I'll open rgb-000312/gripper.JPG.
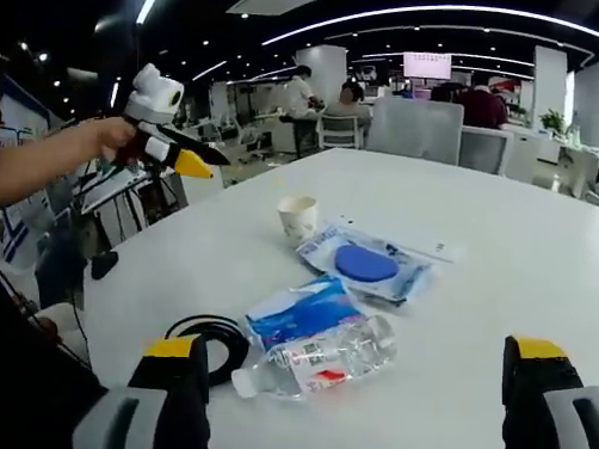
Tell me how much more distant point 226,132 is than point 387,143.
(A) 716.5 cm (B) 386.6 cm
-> (B) 386.6 cm
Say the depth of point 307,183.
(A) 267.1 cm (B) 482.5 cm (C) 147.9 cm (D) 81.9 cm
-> (D) 81.9 cm
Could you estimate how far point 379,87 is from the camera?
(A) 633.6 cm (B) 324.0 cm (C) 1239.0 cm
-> (B) 324.0 cm
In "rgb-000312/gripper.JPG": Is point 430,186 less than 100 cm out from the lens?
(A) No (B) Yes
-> (B) Yes
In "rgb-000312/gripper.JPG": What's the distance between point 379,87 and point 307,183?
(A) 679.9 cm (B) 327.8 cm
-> (B) 327.8 cm
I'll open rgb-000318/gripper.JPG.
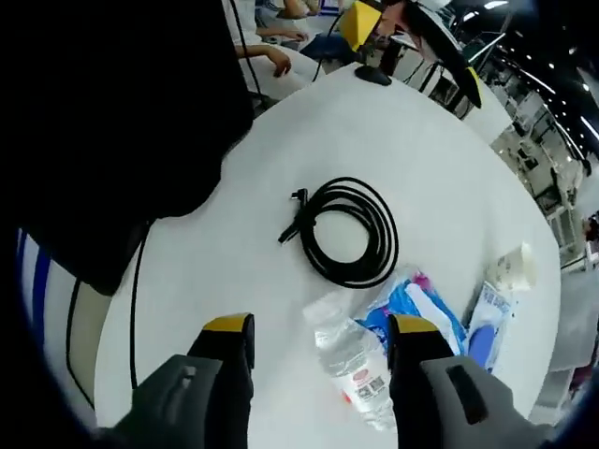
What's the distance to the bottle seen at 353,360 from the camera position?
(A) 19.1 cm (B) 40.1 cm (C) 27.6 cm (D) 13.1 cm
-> (D) 13.1 cm
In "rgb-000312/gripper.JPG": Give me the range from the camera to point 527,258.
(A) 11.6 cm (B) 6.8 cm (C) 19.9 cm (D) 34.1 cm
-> (D) 34.1 cm
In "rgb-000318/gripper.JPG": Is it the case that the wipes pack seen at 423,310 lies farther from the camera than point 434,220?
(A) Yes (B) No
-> (B) No
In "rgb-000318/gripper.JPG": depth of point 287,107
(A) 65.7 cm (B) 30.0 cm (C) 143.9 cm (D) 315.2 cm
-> (B) 30.0 cm
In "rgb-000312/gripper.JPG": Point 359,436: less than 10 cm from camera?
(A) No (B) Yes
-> (A) No
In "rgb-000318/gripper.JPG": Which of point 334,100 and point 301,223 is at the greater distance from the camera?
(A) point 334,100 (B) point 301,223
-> (A) point 334,100
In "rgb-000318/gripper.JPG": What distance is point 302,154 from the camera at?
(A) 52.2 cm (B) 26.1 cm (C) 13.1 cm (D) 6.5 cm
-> (B) 26.1 cm
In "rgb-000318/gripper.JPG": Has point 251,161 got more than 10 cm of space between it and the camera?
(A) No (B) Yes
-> (B) Yes
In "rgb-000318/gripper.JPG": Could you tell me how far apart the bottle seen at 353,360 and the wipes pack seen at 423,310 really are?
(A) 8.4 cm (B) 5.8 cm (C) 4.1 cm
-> (A) 8.4 cm
